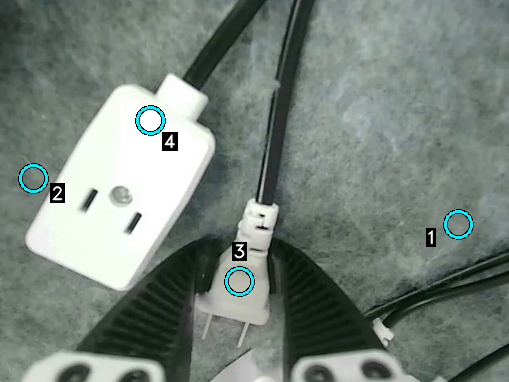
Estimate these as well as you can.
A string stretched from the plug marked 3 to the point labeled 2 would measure 0.068 m.
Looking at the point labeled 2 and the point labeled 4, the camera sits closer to the point labeled 4.
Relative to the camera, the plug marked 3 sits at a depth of 0.109 m.
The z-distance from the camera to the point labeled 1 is 0.116 m.
